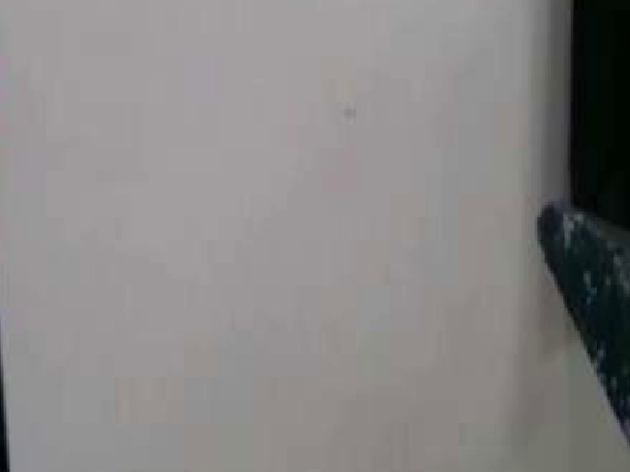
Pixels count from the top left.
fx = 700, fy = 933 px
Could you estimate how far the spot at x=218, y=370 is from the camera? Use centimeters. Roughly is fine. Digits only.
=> 52
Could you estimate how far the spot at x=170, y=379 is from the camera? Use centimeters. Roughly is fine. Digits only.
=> 52
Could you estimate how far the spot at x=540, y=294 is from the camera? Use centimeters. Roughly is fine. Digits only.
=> 49
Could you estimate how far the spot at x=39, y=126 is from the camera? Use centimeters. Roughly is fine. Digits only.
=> 51
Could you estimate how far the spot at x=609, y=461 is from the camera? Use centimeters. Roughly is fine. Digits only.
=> 50
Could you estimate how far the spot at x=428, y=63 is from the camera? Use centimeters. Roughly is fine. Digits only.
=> 48
